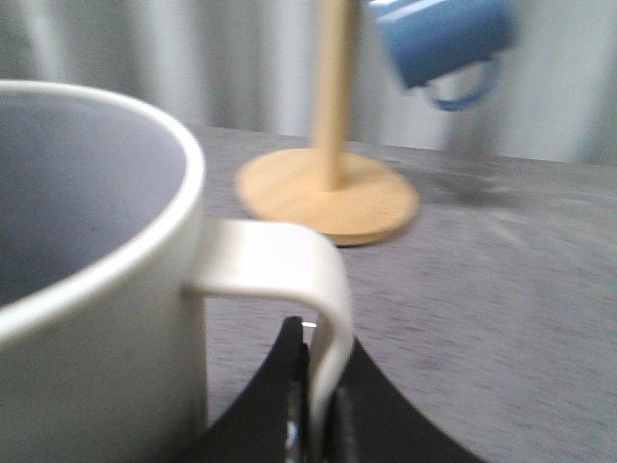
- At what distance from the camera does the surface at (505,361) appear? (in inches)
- I'd estimate 9.0 inches.
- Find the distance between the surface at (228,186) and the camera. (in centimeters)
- It's about 37.3 centimeters away.
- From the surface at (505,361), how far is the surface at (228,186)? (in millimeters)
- Around 235 millimeters.
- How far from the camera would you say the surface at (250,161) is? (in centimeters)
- It's 41.6 centimeters away.
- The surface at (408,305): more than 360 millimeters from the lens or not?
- No.
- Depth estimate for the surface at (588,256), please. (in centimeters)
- It's 31.1 centimeters away.
